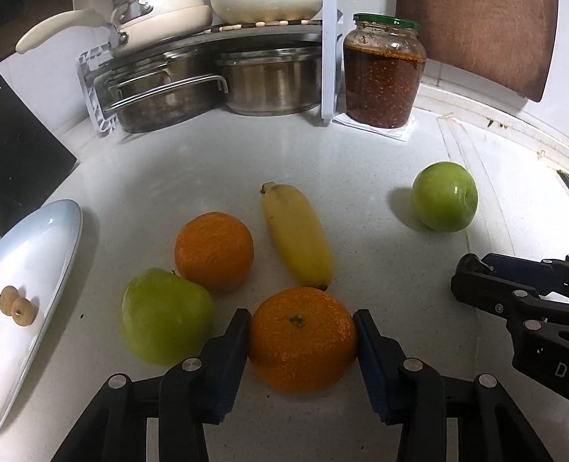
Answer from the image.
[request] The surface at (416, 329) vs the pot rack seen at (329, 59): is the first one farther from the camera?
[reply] No.
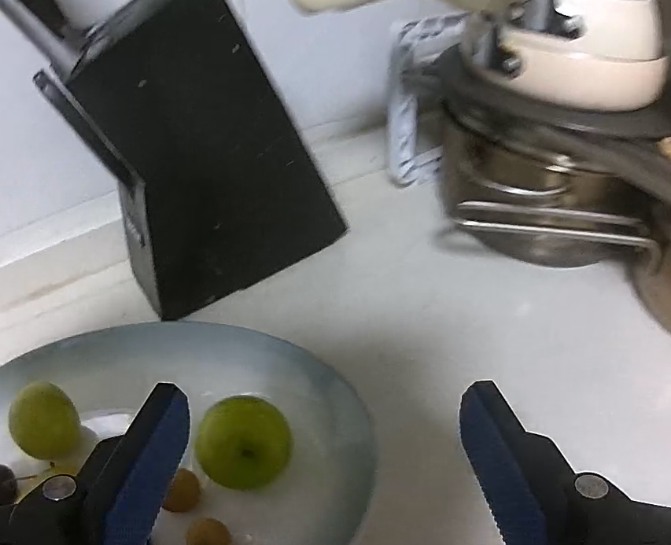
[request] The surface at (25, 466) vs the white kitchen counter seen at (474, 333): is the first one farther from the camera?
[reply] No.
